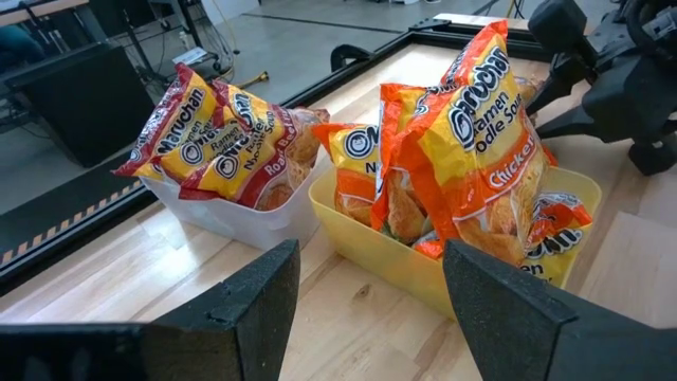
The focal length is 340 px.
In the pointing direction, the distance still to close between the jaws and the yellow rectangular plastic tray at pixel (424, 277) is 10 cm.
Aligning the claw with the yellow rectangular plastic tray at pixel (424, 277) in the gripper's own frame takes 5 cm right and 8 cm down.
